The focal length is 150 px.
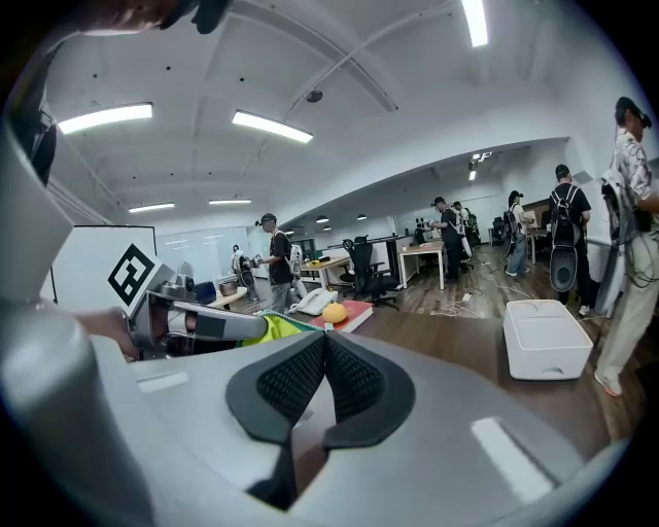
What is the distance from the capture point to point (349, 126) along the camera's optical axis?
9.136 ft

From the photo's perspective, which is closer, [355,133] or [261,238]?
[355,133]

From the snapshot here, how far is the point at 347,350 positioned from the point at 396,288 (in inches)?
126.02

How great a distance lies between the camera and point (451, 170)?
3.708 meters

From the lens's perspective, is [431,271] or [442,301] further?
[431,271]

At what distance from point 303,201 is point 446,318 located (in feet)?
14.472

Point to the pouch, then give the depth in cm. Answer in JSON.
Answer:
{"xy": [270, 329], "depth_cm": 17.2}

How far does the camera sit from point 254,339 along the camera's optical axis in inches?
6.26

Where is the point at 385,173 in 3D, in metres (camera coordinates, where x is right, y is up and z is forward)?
(1.086, 1.596, 2.650)

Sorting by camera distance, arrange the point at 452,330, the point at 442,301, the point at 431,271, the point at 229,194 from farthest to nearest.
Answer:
the point at 229,194 → the point at 431,271 → the point at 442,301 → the point at 452,330

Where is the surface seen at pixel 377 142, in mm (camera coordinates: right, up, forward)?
(958, 2257, 2570)

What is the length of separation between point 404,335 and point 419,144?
3.034 metres

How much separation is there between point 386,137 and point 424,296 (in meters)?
3.010

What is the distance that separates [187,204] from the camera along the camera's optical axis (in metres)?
3.396

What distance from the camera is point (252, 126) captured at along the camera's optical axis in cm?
155.1

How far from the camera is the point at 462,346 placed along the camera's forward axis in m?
0.339

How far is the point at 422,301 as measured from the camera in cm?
219.9

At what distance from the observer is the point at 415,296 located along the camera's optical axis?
240.8cm
